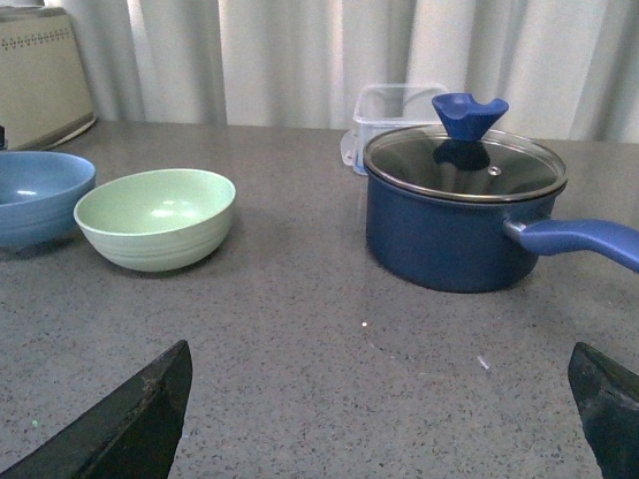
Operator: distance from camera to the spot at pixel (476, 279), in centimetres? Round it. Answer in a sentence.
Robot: The range from the camera to the spot at pixel (476, 279) is 37 cm.
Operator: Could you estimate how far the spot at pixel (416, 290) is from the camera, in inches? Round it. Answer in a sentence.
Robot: The depth of the spot at pixel (416, 290) is 15 in.
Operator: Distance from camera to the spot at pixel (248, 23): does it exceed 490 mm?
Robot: yes
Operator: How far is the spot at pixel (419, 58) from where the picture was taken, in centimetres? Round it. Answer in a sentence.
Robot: From the lens, the spot at pixel (419, 58) is about 70 cm away.
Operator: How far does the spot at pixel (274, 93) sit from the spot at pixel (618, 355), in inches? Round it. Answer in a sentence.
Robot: Between the spot at pixel (618, 355) and the spot at pixel (274, 93), the distance is 25 in.
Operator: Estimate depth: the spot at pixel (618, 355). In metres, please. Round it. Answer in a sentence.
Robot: Relative to the camera, the spot at pixel (618, 355) sits at a depth of 0.31 m.
